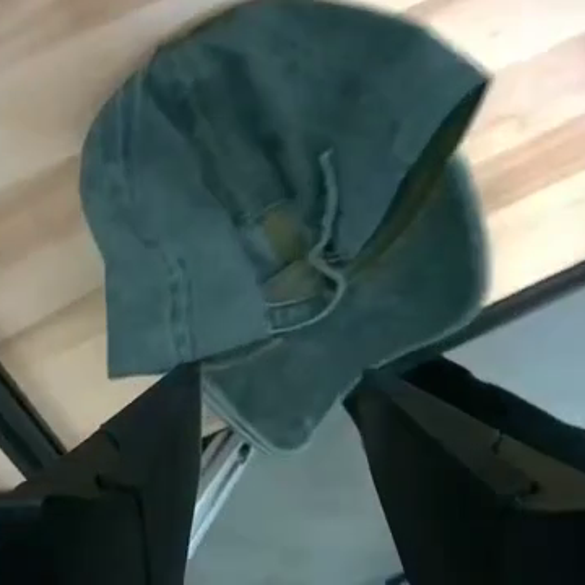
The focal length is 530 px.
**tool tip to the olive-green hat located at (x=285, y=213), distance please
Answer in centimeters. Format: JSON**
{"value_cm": 16.0}

